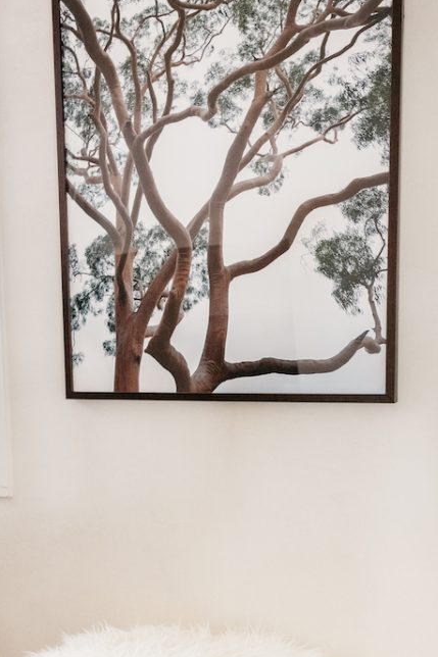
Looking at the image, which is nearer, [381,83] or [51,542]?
[381,83]

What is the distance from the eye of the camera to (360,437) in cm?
165

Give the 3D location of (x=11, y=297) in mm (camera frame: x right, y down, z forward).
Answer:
(-533, -78, 2012)

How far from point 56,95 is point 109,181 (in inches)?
10.0

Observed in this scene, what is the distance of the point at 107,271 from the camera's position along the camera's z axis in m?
1.87

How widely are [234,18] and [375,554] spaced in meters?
1.19

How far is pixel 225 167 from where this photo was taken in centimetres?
175

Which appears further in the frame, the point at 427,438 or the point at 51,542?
the point at 51,542

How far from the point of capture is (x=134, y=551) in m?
1.87

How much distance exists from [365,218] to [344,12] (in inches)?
16.3

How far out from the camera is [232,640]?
5.31ft

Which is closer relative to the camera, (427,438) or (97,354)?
(427,438)

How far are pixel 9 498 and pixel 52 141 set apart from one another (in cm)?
92

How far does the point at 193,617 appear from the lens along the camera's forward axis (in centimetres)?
180

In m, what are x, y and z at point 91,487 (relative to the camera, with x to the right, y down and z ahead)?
(-0.32, 0.40, 1.92)

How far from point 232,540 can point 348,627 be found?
0.32 metres

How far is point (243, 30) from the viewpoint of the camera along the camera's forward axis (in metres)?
1.74

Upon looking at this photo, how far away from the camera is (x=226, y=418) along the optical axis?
177 centimetres

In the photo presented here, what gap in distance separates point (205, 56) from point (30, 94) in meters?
0.48

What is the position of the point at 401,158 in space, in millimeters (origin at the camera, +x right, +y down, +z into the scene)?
(371, -341, 1624)

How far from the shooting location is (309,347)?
167 centimetres
